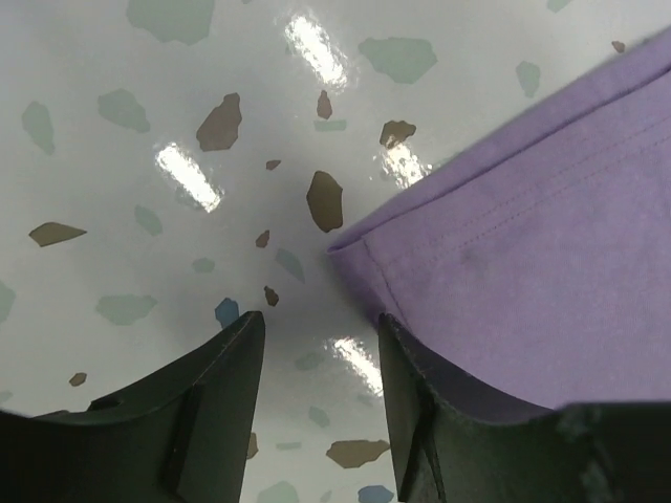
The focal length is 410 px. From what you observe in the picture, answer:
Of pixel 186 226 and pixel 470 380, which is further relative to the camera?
pixel 186 226

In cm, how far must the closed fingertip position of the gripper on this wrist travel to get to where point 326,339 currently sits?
1.2

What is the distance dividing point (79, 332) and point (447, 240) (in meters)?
0.140

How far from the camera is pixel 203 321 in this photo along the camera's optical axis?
5.96 inches

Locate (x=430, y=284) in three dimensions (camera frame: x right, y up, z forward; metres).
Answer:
(0.033, -0.011, 0.153)

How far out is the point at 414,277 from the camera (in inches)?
5.97

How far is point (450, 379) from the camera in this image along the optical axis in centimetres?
8.6

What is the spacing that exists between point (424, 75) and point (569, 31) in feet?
0.163

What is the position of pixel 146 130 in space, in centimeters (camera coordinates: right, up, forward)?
(-6.4, 4.1, 13.2)

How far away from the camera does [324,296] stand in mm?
152

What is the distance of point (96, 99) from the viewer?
129 millimetres

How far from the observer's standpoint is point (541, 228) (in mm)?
150

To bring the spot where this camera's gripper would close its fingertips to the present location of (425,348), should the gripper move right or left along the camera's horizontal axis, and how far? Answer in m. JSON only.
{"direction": "right", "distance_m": 0.030}

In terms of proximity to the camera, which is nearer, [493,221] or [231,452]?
[231,452]

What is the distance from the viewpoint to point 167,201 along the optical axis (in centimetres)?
13.9

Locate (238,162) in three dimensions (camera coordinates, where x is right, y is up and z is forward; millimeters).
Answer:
(-35, 31, 137)

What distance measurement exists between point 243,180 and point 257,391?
0.245 ft

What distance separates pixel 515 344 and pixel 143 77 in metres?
0.164

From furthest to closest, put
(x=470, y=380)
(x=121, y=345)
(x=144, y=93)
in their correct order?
(x=121, y=345) → (x=144, y=93) → (x=470, y=380)

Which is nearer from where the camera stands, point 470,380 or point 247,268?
point 470,380

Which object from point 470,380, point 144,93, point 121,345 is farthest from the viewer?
point 121,345

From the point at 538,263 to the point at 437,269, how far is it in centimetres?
3.9

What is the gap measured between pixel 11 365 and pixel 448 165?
0.177m

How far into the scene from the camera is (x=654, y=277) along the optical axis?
0.158m

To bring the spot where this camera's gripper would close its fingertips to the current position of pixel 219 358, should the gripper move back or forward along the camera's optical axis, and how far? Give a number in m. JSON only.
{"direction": "back", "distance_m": 0.049}

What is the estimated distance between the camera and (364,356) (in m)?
0.159

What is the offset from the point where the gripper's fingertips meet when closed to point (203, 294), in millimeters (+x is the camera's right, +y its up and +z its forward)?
(-42, 10, 0)
